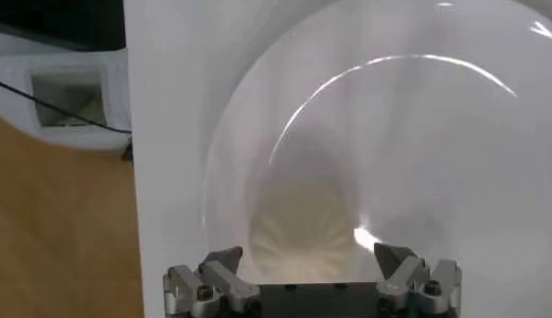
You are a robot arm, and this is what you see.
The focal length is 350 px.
The point at 416,113 sits 267 mm from the camera.
The actual distance between the bun at 300,225 and the point at 497,186 is close to 157 mm.
distance from the point at 416,113 to the point at 281,47 is roughly 115 mm
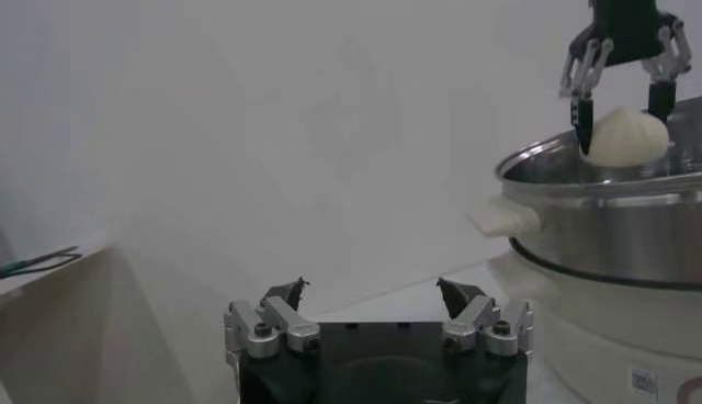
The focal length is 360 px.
The held baozi at 625,139 sits 342 mm from the camera.
The actual distance between the held baozi at 625,139 and the steamer at 614,237 is close to 156 mm.
distance from the point at 597,78 to the point at 282,48 is roughly 450 mm
